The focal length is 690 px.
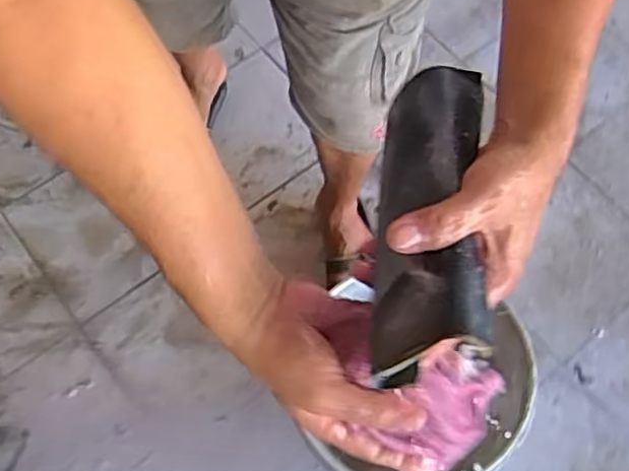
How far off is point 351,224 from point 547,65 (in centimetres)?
79.0

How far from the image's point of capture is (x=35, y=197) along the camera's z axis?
55.21 inches

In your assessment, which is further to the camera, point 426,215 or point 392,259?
point 392,259

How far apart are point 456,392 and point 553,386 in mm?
713

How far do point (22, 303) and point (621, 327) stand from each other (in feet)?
3.49

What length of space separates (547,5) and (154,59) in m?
0.25

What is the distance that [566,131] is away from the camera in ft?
1.37

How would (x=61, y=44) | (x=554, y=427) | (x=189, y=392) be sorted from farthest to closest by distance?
(x=189, y=392) → (x=554, y=427) → (x=61, y=44)

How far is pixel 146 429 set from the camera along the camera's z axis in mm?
1191

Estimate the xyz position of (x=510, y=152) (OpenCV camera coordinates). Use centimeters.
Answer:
(12.2, -5.2, 41.6)

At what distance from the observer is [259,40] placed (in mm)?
1463

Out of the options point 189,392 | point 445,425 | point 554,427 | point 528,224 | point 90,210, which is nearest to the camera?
point 528,224

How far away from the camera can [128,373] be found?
1.24 meters

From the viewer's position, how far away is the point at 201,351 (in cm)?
123.0

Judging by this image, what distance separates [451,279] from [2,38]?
0.25 metres

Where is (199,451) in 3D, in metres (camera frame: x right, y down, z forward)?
(-0.182, 0.353, 1.166)

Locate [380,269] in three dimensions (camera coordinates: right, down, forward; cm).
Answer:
(4.4, 2.2, 44.6)

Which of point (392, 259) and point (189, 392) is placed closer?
point (392, 259)

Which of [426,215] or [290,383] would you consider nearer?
[426,215]

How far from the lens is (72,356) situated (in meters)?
1.26

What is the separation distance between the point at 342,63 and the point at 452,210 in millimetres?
411

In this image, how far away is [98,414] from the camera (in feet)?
3.96

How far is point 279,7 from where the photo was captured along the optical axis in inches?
29.55
